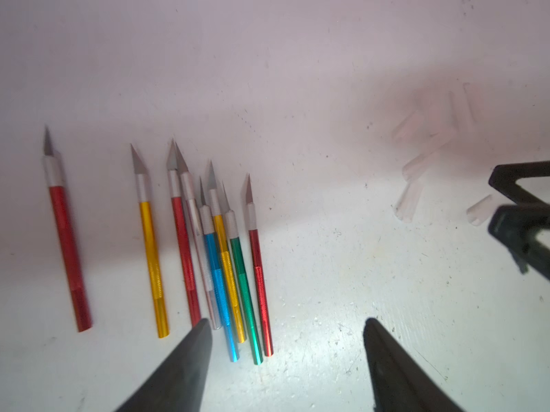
> What's the depth of point (203,288) in this frame?
18 centimeters
> Can you estimate how far point (135,98) is from point (492,148)?
36 centimeters
> I'm trying to tell which is farther from the camera, point (492,148) or point (404,357).
Point (492,148)
> Of the two, point (447,197) and point (83,257), which one is farther back?
Point (447,197)
> What's the as-the-crow-flies distance from point (148,47) to point (83,257)?
16 centimeters
